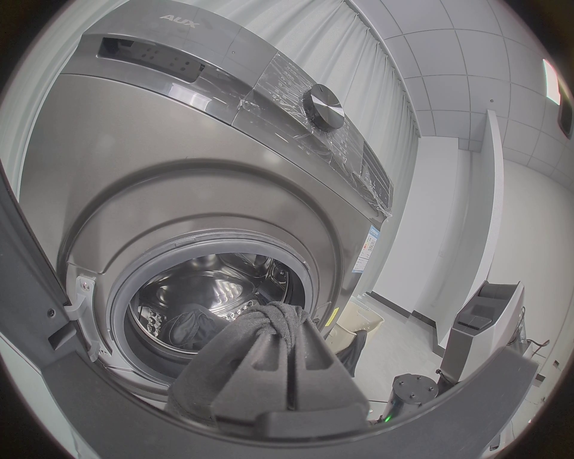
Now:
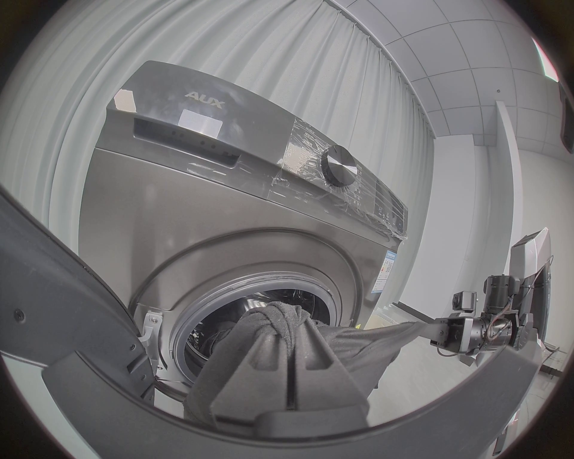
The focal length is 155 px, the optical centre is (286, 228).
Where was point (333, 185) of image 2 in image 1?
[316, 126]
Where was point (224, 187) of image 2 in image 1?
[176, 103]
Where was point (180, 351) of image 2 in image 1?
[119, 328]
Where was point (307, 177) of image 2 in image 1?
[284, 108]
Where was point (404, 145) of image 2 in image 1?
[389, 137]
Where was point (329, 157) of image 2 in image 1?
[313, 96]
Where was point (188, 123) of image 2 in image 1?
[154, 37]
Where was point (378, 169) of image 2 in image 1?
hidden
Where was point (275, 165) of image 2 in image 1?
[245, 83]
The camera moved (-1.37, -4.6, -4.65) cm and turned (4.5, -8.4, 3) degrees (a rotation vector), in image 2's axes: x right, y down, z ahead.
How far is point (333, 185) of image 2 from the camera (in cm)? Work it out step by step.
Same point in image 1: (316, 126)
Lens distortion: too large to triangulate
Depth ≈ 20.3 cm
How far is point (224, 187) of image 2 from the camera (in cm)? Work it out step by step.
Same point in image 1: (176, 103)
Lens distortion: too large to triangulate
Depth ≈ 15.2 cm
